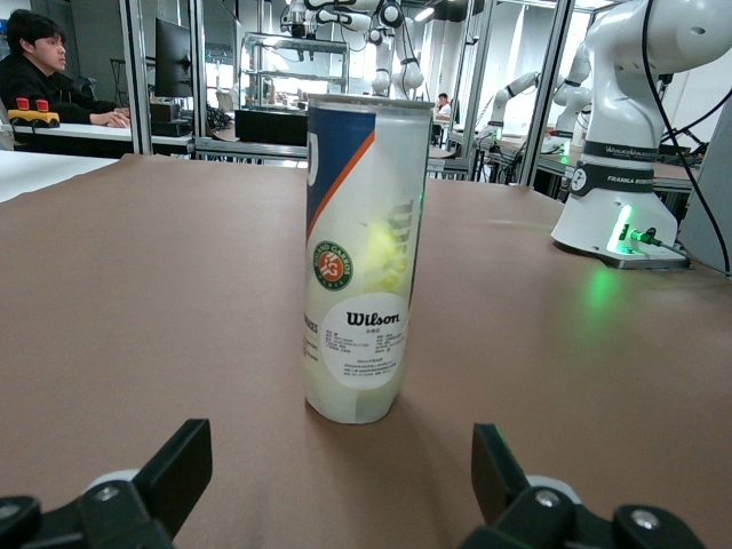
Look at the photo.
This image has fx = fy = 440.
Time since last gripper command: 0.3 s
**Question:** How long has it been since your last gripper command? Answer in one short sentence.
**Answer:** It has been 0.3 s since my last gripper command.

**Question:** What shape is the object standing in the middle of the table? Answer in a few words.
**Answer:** A tall, upright cylinder.

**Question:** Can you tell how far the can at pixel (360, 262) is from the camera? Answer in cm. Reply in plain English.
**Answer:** 26.0cm.

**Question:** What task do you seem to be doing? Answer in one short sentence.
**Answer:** I seem to be getting ready to grasp the container standing on the table in front of my gripper.

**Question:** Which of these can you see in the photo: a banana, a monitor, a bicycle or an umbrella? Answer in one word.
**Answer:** Monitor

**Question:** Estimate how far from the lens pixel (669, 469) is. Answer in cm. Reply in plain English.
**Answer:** About 29.7cm from the camera.

